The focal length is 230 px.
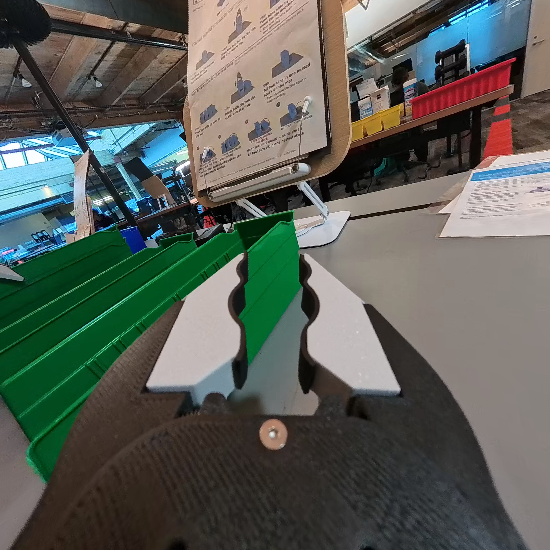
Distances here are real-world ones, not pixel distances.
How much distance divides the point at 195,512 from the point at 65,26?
4842mm

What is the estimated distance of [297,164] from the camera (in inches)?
13.23

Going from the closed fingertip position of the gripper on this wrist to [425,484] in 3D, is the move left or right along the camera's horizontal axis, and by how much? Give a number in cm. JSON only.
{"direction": "right", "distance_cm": 2.8}

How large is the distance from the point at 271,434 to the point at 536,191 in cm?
48.0

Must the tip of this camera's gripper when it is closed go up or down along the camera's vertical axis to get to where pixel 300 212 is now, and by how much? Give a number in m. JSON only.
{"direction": "up", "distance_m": 0.163}

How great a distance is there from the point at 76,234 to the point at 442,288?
61.05 inches

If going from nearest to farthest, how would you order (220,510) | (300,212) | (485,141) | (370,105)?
(220,510) < (300,212) < (370,105) < (485,141)

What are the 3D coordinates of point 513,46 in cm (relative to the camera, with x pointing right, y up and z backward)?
(483.3, 463.6, -468.2)

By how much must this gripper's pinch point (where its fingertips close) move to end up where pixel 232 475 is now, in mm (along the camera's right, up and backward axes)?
(-8, -53, 109)

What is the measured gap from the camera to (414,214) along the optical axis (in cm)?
39.8

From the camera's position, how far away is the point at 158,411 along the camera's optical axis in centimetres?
5.7

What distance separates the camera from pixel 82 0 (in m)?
1.875

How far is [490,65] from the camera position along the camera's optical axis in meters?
4.951

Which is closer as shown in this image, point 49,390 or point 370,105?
point 49,390

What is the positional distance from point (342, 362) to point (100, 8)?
3350mm

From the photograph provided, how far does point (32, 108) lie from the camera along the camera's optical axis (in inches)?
182.74

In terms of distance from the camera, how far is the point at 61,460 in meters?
0.049

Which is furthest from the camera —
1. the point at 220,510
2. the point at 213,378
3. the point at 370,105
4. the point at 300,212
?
the point at 370,105

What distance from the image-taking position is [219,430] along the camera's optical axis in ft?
0.165

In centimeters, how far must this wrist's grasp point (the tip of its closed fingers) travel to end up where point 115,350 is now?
16.4

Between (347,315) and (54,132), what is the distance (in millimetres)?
7333

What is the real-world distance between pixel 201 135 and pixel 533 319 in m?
0.537

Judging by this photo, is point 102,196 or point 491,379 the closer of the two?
point 491,379

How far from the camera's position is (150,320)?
0.225m

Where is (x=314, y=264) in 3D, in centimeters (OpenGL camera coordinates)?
(2.1, 0.6, -12.0)

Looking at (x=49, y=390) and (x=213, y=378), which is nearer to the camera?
(x=213, y=378)

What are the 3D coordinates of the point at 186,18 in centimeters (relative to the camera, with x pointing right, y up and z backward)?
(-104.5, 304.3, -273.7)
